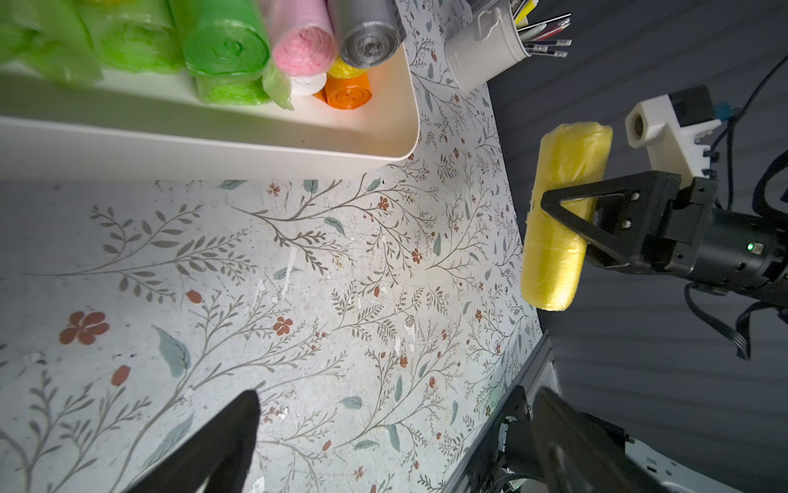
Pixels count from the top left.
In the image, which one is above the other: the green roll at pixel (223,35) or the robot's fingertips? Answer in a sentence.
The green roll at pixel (223,35) appears above the robot's fingertips in the image.
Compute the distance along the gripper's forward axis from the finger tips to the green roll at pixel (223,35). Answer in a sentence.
Counting only the direction the gripper points, the green roll at pixel (223,35) is ahead of the jaw tips by 10.7cm.
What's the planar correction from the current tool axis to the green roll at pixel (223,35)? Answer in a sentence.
To line the gripper up with the green roll at pixel (223,35) in its own frame, it should move 8.6cm to the left and 11.4cm up.
